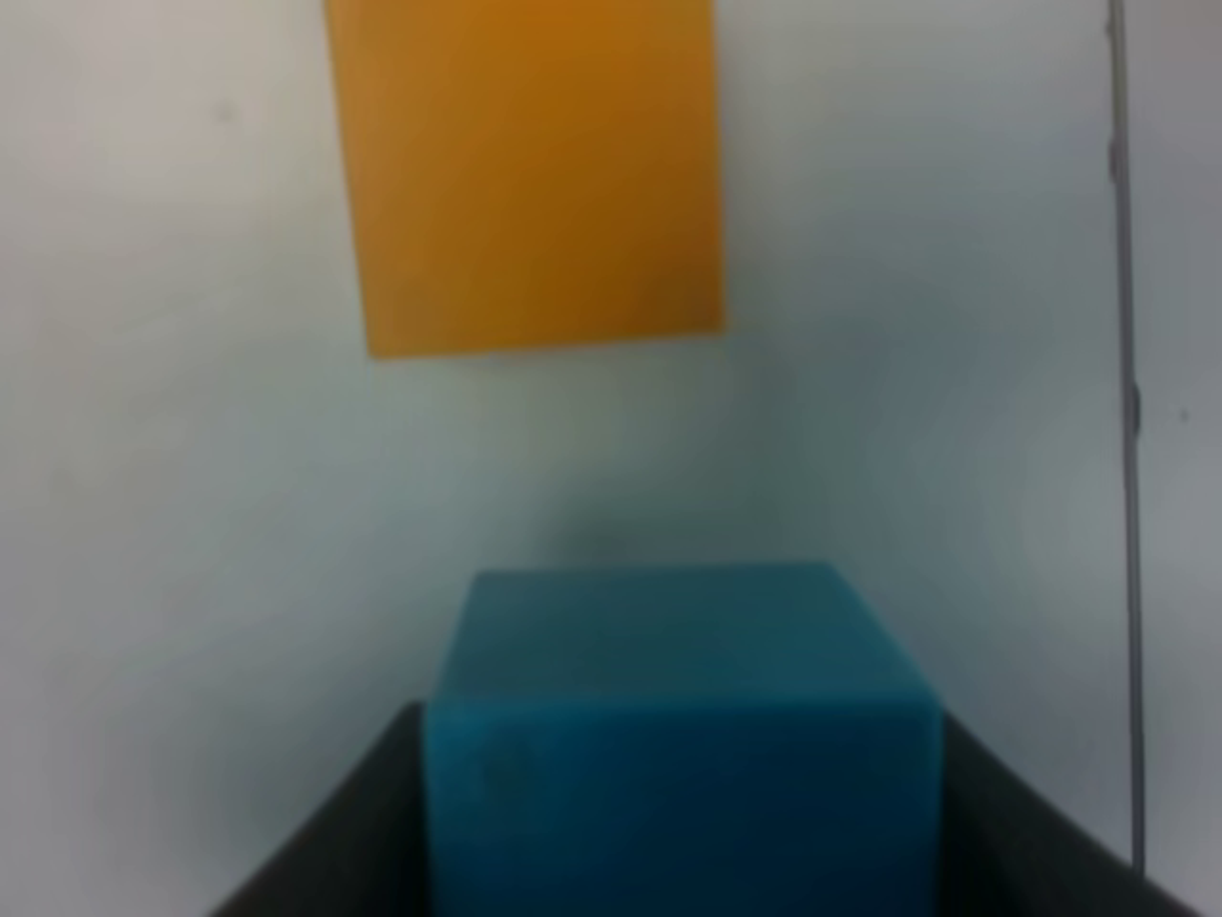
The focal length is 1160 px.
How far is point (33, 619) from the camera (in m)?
0.174
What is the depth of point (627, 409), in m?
0.186
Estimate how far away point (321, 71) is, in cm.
16.6
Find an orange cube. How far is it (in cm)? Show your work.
Pixel: (527, 172)
Edge pixels: (349, 179), (719, 166)
Apparent size = √((719 − 349)² + (179 − 166)²) = 370 px
True size ≈ 4.2 cm
Distance from the camera = focal length × true size ÷ apparent size = 1160 × 4.2 ÷ 370 = 13.2 cm
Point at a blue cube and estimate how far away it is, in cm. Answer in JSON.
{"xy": [678, 736], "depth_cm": 9.9}
